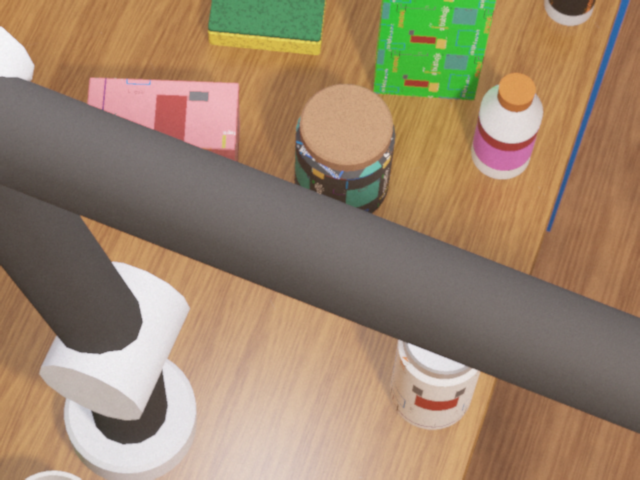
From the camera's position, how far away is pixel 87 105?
96.2 centimetres

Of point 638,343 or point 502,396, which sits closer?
point 638,343

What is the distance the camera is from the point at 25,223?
3.384 ft

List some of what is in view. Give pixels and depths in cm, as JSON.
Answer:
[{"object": "jar", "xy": [345, 146], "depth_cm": 136.5}]

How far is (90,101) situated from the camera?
1.409 m

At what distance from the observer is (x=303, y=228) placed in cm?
93.2

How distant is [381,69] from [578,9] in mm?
195

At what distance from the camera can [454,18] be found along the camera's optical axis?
1.393 m

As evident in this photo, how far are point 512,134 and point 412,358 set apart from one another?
0.788 feet

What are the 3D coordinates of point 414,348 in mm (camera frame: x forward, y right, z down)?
(1272, 71, 81)

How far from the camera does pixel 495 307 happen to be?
36.46 inches

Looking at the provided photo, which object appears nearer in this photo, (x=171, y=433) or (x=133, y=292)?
(x=133, y=292)

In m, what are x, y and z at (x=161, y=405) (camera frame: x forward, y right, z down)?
(1.299, -0.121, 0.126)

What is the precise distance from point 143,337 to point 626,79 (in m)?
1.565

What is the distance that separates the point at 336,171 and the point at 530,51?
26.5cm

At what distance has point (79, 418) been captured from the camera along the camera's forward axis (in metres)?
1.335

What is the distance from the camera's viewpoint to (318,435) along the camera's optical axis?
4.499ft

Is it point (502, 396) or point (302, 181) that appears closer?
point (302, 181)
